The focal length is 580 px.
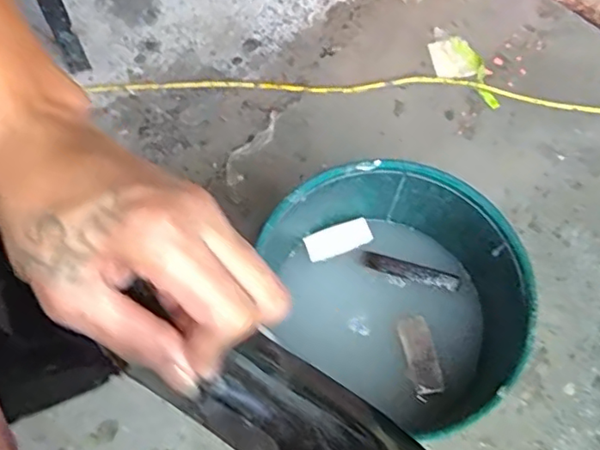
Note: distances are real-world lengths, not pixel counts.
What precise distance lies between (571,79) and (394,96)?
357mm

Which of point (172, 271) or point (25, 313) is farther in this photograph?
point (25, 313)

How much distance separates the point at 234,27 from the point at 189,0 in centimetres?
11.3

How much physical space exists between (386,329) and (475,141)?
508 millimetres

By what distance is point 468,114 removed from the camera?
3.647ft

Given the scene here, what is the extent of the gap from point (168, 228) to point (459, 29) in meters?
1.141

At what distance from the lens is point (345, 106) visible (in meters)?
1.106

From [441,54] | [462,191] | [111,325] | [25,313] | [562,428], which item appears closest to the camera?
[111,325]

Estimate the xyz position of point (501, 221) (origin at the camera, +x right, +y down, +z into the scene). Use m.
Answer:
(0.229, -0.003, 0.660)

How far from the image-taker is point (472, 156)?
1074 millimetres

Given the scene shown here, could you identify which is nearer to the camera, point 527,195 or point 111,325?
point 111,325

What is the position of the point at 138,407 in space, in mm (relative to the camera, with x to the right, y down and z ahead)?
(-86, 97, 310)

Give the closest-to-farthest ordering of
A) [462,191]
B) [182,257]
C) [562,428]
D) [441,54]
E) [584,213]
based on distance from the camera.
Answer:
[182,257] → [462,191] → [562,428] → [584,213] → [441,54]

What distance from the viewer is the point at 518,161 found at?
1.075 m

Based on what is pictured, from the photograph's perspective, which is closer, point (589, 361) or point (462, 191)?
point (462, 191)

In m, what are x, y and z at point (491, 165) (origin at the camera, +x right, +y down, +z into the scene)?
(0.351, -0.110, 1.069)

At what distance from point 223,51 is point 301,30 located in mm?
164

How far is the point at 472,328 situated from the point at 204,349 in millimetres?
568

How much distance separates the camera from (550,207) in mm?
1037

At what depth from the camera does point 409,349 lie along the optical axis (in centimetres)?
71.8

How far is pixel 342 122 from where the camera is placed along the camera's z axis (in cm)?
109.5

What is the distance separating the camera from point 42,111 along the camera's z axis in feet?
0.806

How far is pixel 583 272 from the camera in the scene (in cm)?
98.9
